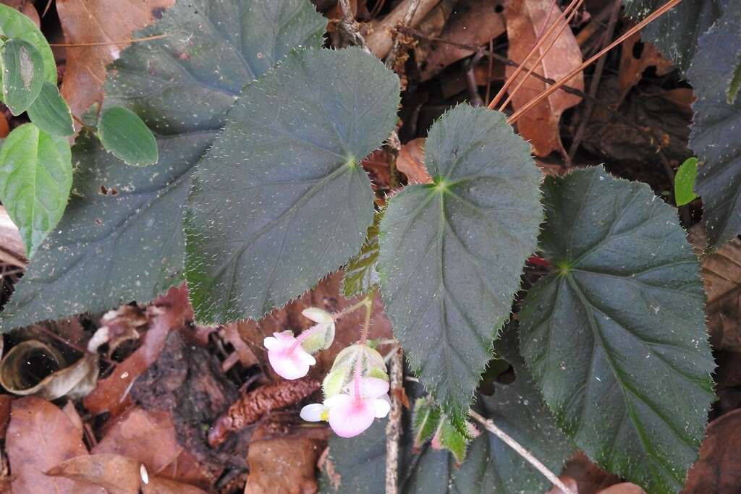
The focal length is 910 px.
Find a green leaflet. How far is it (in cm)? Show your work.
Location: (459, 249)
Edges: (436, 401), (485, 110)
Size in the image = √((485 - 436)² + (401 - 110)²) = 295 px
True size ≈ 8.2 cm
Distance = focal length × true size / size in the image = 910 × 8.2 / 295 = 25.3 cm
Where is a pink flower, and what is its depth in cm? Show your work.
Location: (352, 407)
Edges: (304, 419), (388, 395)
Size in the image = √((388 - 304)² + (419 - 395)²) = 87 px
True size ≈ 2.4 cm
Distance = focal length × true size / size in the image = 910 × 2.4 / 87 = 25.1 cm
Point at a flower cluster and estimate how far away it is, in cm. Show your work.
Location: (342, 380)
Edges: (283, 331), (382, 417)
Size in the image = √((382 - 283)² + (417 - 331)²) = 131 px
True size ≈ 3.8 cm
Distance = focal length × true size / size in the image = 910 × 3.8 / 131 = 26.4 cm
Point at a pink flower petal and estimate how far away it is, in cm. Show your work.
Location: (349, 415)
Edges: (329, 412), (373, 419)
Size in the image = √((373 - 329)² + (419 - 412)²) = 45 px
True size ≈ 1.2 cm
Distance = focal length × true size / size in the image = 910 × 1.2 / 45 = 24.3 cm
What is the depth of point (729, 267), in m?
0.325
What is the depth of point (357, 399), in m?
0.252
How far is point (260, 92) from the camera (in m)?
0.272
